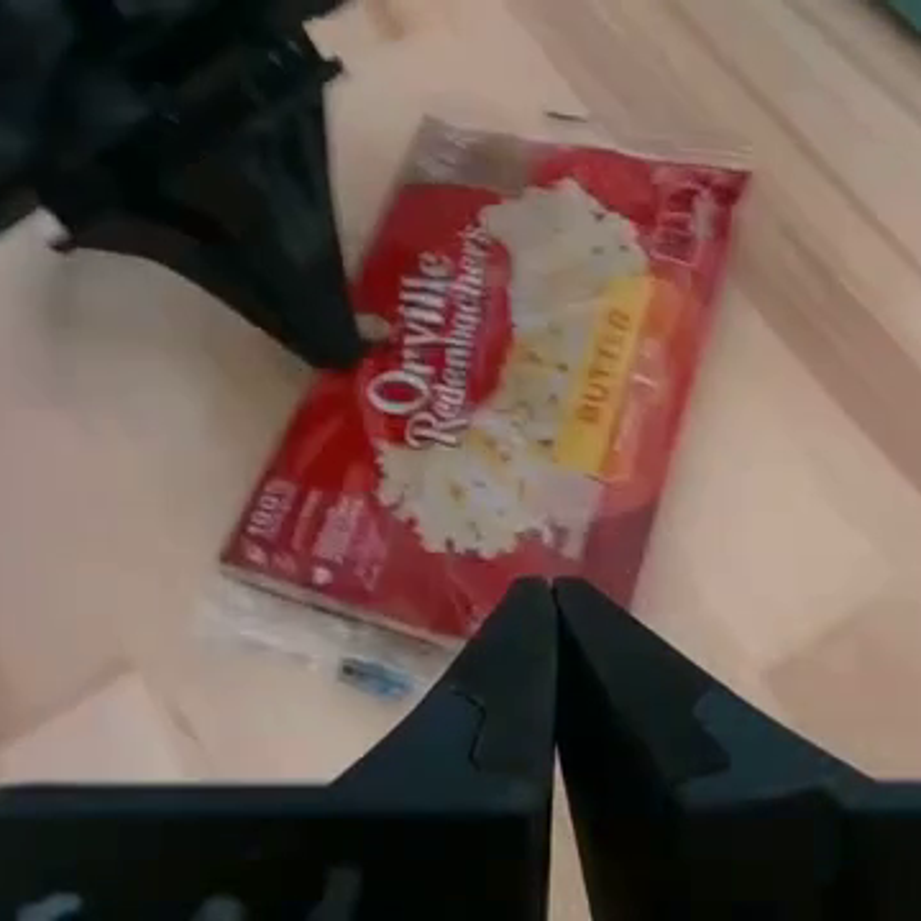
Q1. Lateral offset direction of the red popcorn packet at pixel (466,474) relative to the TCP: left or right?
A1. I'd say left.

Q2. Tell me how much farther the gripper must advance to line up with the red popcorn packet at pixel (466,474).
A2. About 11.9cm, forward only.

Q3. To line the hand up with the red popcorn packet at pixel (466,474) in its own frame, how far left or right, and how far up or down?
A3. Go 1.4cm left and 2.8cm down.

